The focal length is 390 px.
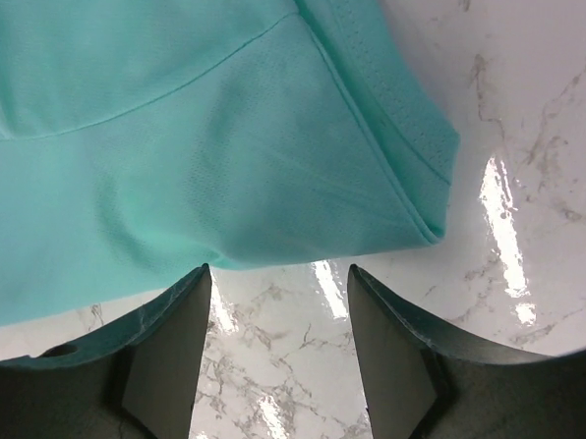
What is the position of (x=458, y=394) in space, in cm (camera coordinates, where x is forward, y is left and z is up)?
(5.7, -2.5, -2.6)

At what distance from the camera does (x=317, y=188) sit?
0.495ft

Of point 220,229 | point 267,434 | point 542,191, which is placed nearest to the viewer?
point 542,191

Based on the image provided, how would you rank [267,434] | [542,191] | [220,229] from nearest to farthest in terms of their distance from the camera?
[542,191] → [220,229] → [267,434]

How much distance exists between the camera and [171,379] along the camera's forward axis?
9.6cm

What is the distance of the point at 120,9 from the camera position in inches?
6.16

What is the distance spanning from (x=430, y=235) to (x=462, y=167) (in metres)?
0.027

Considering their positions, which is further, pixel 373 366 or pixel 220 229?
pixel 220 229

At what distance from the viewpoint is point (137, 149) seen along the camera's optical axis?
173 mm

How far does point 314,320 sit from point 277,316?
0.019 meters

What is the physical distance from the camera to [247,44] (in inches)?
5.64

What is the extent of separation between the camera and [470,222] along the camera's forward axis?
0.145 m

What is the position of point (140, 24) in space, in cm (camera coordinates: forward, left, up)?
(15.5, 6.3, 8.0)

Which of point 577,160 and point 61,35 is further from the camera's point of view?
point 61,35

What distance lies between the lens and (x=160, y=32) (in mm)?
153

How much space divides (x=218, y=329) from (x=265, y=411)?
0.055m

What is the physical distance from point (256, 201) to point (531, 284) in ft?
0.362

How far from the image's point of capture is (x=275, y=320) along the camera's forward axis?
0.189m

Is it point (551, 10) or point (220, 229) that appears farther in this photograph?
point (220, 229)

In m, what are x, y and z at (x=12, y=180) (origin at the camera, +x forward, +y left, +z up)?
(0.209, 0.157, 0.022)

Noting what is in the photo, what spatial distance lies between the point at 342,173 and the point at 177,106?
7.5cm

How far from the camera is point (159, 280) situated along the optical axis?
19.1cm

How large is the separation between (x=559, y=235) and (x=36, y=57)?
0.234 metres
